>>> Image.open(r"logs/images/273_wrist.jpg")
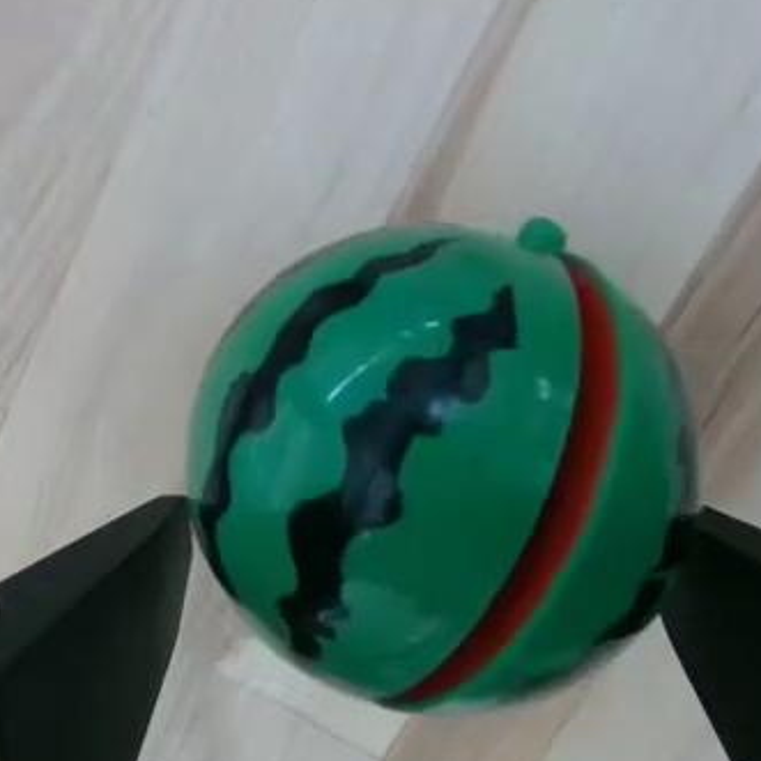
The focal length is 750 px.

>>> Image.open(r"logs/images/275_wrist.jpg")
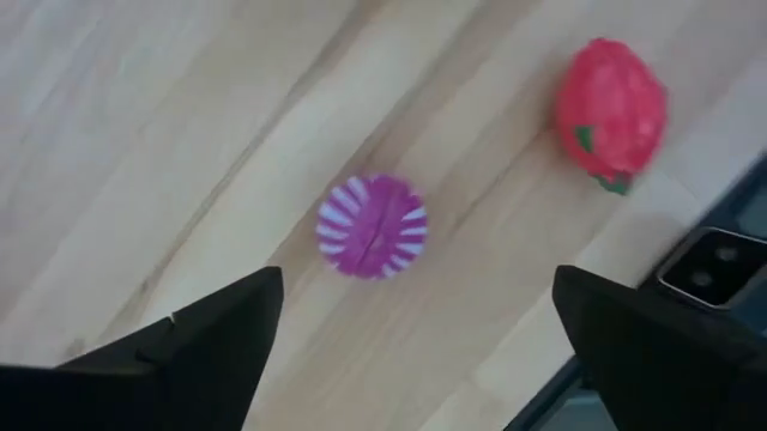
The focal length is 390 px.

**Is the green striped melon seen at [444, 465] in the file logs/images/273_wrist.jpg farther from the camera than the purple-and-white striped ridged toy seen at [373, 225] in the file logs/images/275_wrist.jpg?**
No.

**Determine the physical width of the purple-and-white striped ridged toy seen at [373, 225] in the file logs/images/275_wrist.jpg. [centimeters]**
5.3

